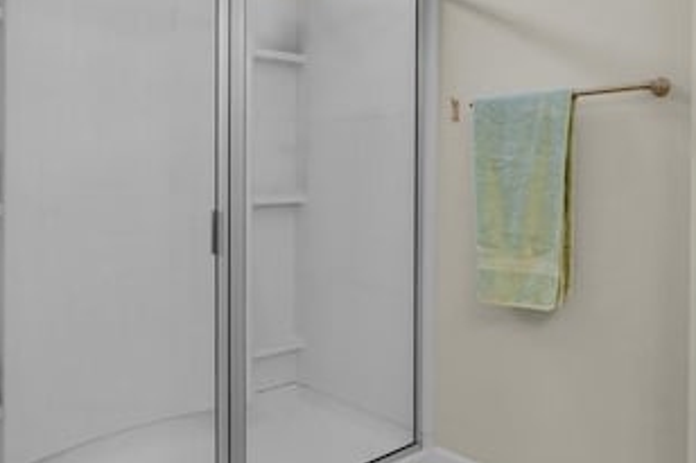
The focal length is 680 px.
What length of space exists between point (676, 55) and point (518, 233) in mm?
687

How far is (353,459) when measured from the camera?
2337 millimetres

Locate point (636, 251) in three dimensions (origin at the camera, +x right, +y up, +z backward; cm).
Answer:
(80, -6, -180)

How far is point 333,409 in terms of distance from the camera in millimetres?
2344

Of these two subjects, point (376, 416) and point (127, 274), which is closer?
point (127, 274)

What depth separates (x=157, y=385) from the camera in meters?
2.02

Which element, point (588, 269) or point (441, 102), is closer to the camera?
point (588, 269)

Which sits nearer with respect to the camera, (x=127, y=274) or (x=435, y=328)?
(x=127, y=274)

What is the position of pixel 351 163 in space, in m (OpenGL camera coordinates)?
(0.02, 0.23, -2.28)

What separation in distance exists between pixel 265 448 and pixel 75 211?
89cm

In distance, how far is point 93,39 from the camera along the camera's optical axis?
183 centimetres

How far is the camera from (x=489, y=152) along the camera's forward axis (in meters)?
2.07

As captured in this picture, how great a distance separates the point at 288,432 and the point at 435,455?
0.54 meters

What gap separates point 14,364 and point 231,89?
88 cm

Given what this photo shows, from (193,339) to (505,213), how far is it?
0.98m

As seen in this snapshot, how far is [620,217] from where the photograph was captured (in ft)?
6.01

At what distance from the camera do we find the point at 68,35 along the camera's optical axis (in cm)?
180

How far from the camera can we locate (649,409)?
1.80 meters

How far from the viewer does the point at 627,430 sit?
1862 millimetres

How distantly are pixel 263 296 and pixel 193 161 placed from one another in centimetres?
48

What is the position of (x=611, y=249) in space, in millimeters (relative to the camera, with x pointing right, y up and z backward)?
(753, -51, -1864)
